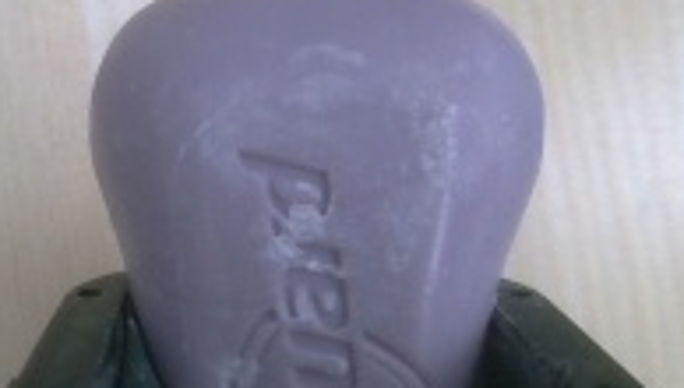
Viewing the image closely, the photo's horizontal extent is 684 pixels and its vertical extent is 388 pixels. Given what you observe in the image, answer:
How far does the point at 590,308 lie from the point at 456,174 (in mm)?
158

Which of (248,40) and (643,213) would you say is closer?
(248,40)

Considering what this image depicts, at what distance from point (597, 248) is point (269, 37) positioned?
0.558 feet

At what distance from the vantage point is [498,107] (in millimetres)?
73

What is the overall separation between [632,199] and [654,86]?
34 millimetres

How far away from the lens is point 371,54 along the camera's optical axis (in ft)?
0.23

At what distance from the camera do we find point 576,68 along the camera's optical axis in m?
0.22

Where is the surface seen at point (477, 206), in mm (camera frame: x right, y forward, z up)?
(12, 74, -1)

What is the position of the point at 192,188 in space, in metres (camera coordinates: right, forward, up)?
(-0.014, 0.069, 0.000)

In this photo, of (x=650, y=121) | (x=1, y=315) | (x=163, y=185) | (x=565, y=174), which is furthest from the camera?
(x=650, y=121)

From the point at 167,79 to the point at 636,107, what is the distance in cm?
19.3

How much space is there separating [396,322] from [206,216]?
0.066 feet

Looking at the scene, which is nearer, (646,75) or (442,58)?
(442,58)

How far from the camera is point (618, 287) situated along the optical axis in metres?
0.22

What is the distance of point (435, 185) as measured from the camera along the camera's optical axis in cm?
7.1

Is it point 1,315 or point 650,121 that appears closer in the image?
point 1,315

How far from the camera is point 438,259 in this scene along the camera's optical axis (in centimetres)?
7.3

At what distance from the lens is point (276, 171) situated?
0.225 feet

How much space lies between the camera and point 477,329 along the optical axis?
0.264 ft

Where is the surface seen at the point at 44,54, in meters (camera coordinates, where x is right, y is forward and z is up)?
(-0.058, 0.147, 0.027)

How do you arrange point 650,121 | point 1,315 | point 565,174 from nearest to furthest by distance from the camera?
point 1,315, point 565,174, point 650,121

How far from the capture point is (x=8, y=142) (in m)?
0.14
